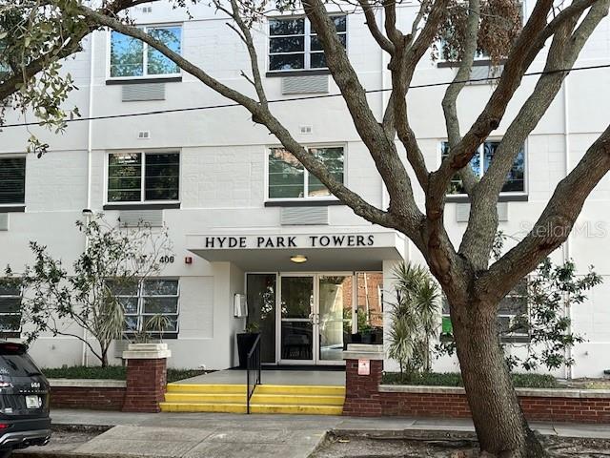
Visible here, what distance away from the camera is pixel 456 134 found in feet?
34.3

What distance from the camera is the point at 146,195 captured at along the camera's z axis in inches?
668

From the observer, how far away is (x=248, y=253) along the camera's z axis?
15281 mm

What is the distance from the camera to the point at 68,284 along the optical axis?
16906 mm

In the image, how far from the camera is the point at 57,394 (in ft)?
43.3

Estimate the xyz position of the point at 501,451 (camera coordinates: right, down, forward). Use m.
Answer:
(2.27, 2.56, 8.79)

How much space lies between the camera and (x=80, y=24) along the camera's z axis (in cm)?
881

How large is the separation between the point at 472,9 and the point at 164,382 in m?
7.91

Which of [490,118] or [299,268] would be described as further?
[299,268]

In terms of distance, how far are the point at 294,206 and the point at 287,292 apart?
233 cm

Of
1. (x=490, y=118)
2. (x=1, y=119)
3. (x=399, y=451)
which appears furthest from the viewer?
(x=1, y=119)

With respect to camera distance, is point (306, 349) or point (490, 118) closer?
point (490, 118)

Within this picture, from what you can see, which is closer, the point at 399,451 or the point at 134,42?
the point at 399,451

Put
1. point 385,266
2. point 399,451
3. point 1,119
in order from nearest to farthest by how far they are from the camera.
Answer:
point 399,451 < point 1,119 < point 385,266

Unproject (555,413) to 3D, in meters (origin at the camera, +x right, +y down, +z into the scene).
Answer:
(3.80, 2.80, 11.59)

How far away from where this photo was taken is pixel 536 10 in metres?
7.58

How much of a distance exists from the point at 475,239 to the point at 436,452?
2835 millimetres

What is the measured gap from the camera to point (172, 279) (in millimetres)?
16641

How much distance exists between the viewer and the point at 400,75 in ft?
28.5

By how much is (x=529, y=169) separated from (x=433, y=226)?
7609 millimetres

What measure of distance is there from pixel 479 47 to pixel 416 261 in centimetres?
461

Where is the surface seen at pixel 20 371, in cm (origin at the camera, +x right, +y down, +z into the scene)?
(-333, 167, 893)

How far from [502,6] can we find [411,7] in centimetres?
443
